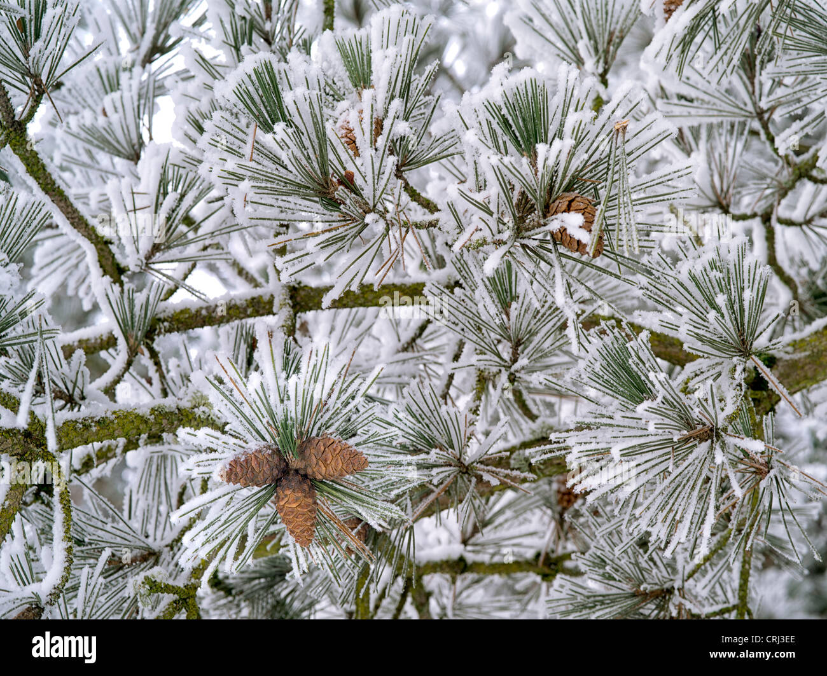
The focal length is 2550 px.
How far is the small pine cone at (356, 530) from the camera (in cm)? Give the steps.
Opposite edges: (343, 521), (367, 538)
True span ≈ 3.0 cm
Apparent span = √((367 - 343)² + (538 - 521)²) = 29 px
Depth = focal length · true span / apparent span = 2550 · 3.0 / 29 = 263.8 cm
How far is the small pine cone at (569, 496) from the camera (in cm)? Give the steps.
Opposite edges: (557, 489), (574, 503)
True span ≈ 2.9 cm
Apparent span = √((574 - 557)² + (503 - 489)²) = 22 px
Depth = focal length · true span / apparent span = 2550 · 2.9 / 22 = 336.1 cm
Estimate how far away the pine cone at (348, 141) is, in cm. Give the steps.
Opposite edges: (344, 121), (355, 156)
True span ≈ 3.5 cm
Apparent span = √((355 - 344)² + (156 - 121)²) = 37 px
Depth = focal length · true span / apparent span = 2550 · 3.5 / 37 = 241.2 cm
